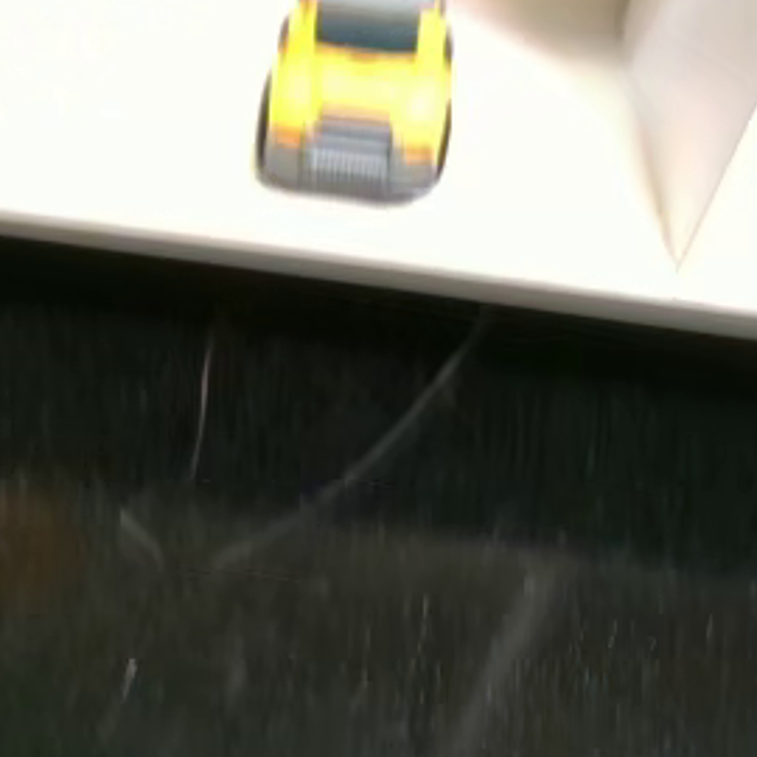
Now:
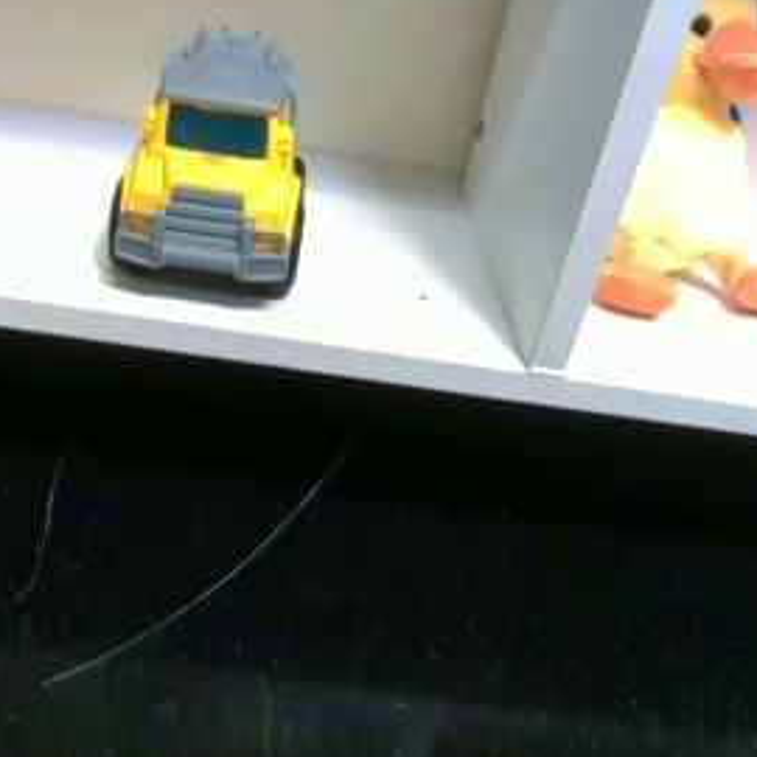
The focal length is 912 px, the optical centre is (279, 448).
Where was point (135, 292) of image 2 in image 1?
[285, 195]
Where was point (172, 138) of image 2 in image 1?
[320, 41]
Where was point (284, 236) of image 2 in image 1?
[432, 145]
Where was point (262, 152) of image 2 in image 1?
[411, 51]
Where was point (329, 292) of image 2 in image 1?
[477, 182]
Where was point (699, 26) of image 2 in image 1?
out of view
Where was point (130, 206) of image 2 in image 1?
[279, 120]
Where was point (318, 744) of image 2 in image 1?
[452, 620]
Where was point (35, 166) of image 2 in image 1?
[174, 39]
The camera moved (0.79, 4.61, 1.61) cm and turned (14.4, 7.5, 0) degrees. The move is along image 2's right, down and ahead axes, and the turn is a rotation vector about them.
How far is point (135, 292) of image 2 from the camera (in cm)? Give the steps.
Match in image 1: (285, 195)
Lens distortion: small
Corrected for the turn = (285, 195) rotated by (-14.4, -7.5, 0) degrees = (166, 430)
Shift in y = 430 − 292 = 138 px
Pixels from centre = 430 − 448 = -18 px
Depth = (focal length × move down − pixels from centre × move ahead) / shift = (912 × 4.61 − (-18) × 1.61) / 138 = (4204.32 − (-28.98)) / 138 = 4233.3 / 138 = 30.7 cm
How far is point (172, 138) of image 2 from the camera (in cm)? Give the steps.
Match in image 1: (320, 41)
Lens distortion: small
Corrected for the turn = (320, 41) rotated by (-14.4, -7.5, 0) degrees = (201, 293)
Shift in y = 293 − 138 = 155 px
Pixels from centre = 293 − 448 = -155 px
Depth = (focal length × move down − pixels from centre × move ahead) / shift = (912 × 4.61 − (-155) × 1.61) / 155 = (4204.32 − (-249.55)) / 155 = 4453.87 / 155 = 28.7 cm
